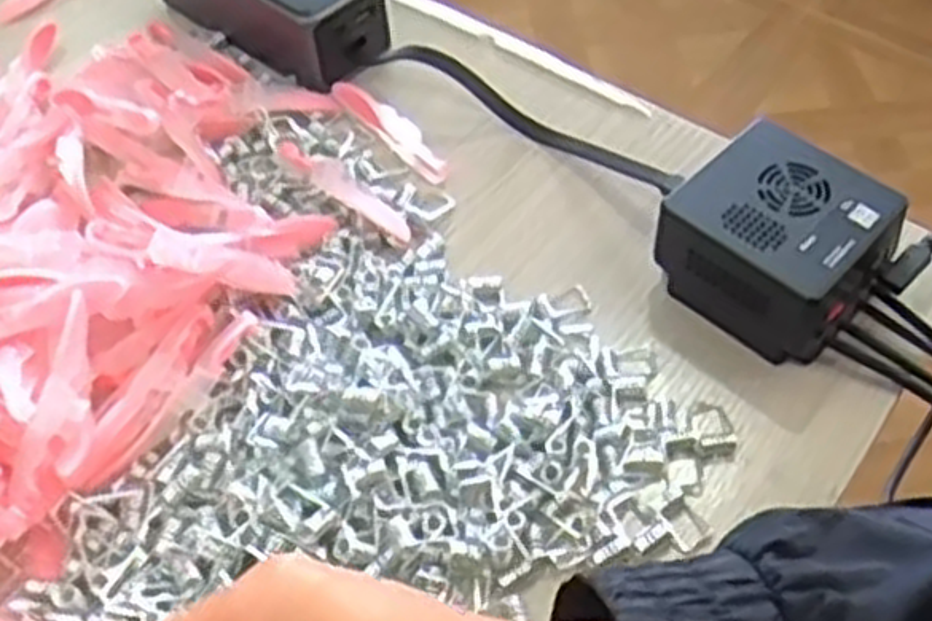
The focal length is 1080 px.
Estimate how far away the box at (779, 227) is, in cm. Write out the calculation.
Endpoints: (671, 192), (853, 314)
True size: about 9.2 cm
Size in pixels = sqrt((853 - 671)^2 + (314 - 192)^2) = 219 px
Depth = focal length * true size / size in pixels = 1080 * 9.2 / 219 = 45.4 cm
